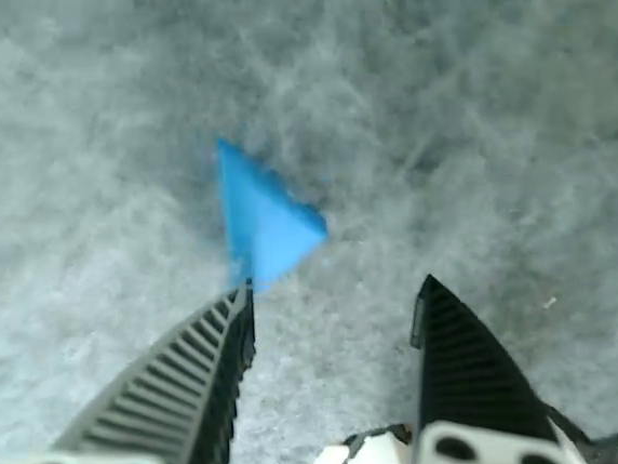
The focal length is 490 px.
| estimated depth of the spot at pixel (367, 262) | 13.7cm |
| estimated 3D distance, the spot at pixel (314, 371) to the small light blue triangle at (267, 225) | 6.3cm |
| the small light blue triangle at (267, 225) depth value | 11.8cm |
